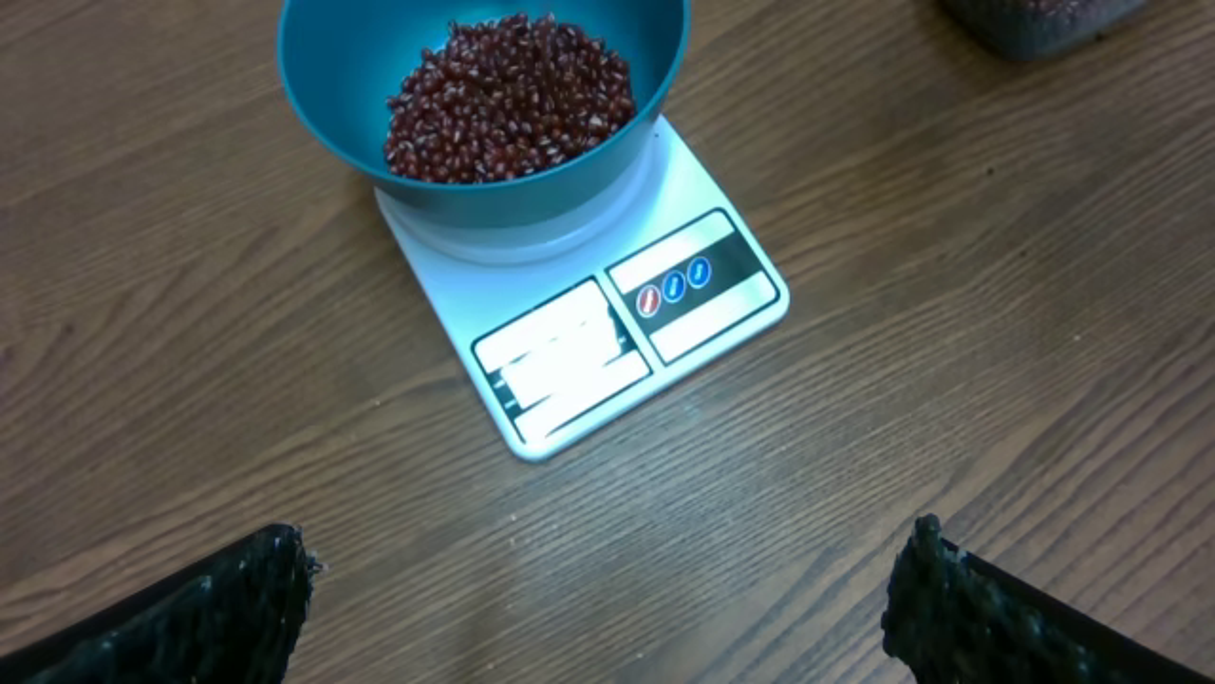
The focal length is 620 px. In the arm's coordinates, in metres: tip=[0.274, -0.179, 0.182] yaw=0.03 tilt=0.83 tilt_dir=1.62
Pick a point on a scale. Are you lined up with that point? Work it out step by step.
Scale: at (568, 411)
Spot straight below the gripper: (617, 576)
Gap right in the picture ~ -0.023 m
Gap up in the picture ~ 0.071 m
Picture right, in the arm's axes = (cos(yaw), sin(yaw)) = (cos(0.03), sin(0.03)) = (1.000, 0.030)
Picture up, in the arm's axes = (-sin(yaw), cos(yaw)) = (-0.030, 1.000)
Move = gap right * picture right + gap up * picture up = -0.023 * (1.000, 0.030) + 0.071 * (-0.030, 1.000) = (-0.025, 0.070) m
New position = tip + move = (0.274, -0.179) + (-0.025, 0.070) = (0.249, -0.109) m
Length of the move = sqrt((-0.025)**2 + 0.070**2) = 0.074 m
Lined up (within 0.02 m)? 0.074 >= 0.02, so no
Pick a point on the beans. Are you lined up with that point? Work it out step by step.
Beans: at (507, 95)
Spot straight below the gripper: (617, 576)
Gap right in the picture ~ -0.053 m
Gap up in the picture ~ 0.214 m
Picture right, in the arm's axes = (cos(yaw), sin(yaw)) = (cos(0.03), sin(0.03)) = (1.000, 0.030)
Picture up, in the arm's axes = (-sin(yaw), cos(yaw)) = (-0.030, 1.000)
Move = gap right * picture right + gap up * picture up = -0.053 * (1.000, 0.030) + 0.214 * (-0.030, 1.000) = (-0.059, 0.212) m
New position = tip + move = (0.274, -0.179) + (-0.059, 0.212) = (0.215, 0.033) m
Length of the move = sqrt((-0.059)**2 + 0.212**2) = 0.220 m
Lined up (within 0.02 m)? 0.220 >= 0.02, so no
